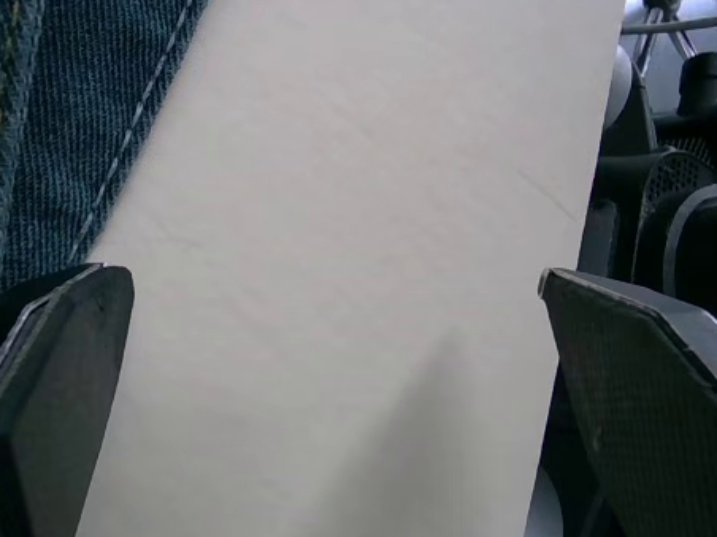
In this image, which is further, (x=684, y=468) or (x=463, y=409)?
(x=463, y=409)

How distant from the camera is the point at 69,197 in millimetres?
88

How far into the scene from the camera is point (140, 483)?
3.69 inches

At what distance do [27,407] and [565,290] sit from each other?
0.257ft

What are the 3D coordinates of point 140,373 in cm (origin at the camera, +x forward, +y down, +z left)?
(9.7, 1.7, 3.5)

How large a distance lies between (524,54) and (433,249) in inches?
2.40

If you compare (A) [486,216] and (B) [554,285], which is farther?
(A) [486,216]

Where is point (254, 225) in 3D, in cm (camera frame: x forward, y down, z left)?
(11.0, -0.8, 1.9)

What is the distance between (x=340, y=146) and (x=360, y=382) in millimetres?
46

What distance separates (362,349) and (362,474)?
2.3cm

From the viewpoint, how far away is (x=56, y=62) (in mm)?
87

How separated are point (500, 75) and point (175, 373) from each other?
4.10 inches

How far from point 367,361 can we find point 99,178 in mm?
59

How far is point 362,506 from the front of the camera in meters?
0.117

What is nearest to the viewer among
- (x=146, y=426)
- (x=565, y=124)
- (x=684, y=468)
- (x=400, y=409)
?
(x=684, y=468)

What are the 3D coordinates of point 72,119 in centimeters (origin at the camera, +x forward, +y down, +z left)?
(8.9, -2.2, 4.3)

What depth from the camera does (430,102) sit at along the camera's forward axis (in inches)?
5.42

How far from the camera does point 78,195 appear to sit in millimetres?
89

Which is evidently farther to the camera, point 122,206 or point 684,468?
point 122,206

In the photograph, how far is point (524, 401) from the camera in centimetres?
14.4

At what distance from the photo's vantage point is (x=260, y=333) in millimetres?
109

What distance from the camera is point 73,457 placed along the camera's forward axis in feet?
0.243

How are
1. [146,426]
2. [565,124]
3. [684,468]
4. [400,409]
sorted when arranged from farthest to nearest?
[565,124]
[400,409]
[146,426]
[684,468]
